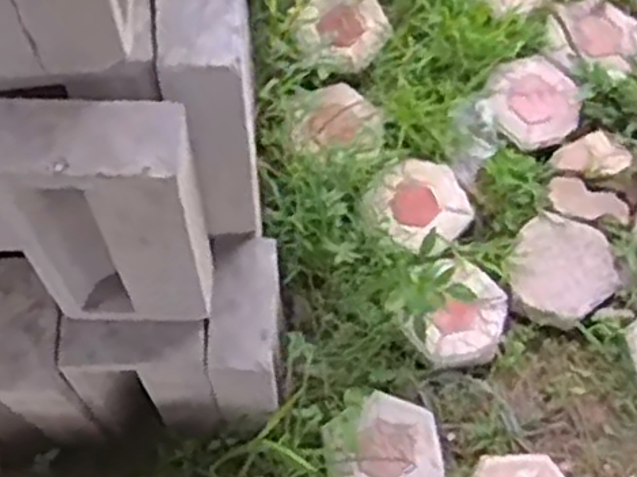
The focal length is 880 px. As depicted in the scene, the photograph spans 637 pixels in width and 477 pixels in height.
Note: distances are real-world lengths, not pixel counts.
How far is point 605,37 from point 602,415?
2.553 ft

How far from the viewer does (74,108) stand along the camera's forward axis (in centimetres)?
90.5

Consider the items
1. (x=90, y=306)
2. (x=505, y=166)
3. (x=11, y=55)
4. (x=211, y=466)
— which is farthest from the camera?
(x=505, y=166)

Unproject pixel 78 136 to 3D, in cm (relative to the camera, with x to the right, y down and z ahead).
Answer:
(-24.4, -10.3, 89.9)

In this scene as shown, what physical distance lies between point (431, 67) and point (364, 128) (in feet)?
0.62

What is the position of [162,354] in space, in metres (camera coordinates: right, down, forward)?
(-0.219, 0.163, 1.226)

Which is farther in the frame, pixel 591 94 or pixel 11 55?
pixel 591 94

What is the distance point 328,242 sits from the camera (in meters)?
1.51

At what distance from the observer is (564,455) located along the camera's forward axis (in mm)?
1544

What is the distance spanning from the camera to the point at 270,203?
155.9 centimetres

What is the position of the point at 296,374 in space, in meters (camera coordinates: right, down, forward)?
(-0.036, 0.223, 1.432)

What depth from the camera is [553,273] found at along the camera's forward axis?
5.557ft

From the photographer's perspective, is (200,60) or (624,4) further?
(624,4)

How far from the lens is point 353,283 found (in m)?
1.55

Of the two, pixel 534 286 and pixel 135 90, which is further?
pixel 534 286

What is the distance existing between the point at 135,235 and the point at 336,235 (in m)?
0.63

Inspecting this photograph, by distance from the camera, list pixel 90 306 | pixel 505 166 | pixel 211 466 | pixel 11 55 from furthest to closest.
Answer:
pixel 505 166 > pixel 211 466 > pixel 90 306 > pixel 11 55

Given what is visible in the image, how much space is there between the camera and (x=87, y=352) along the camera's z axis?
119.5 centimetres

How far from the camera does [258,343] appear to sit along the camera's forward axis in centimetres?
121.5

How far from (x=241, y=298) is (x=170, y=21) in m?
0.46

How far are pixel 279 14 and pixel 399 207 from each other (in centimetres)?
43.7

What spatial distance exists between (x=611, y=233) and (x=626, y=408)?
0.33 meters

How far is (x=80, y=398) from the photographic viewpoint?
1314 mm
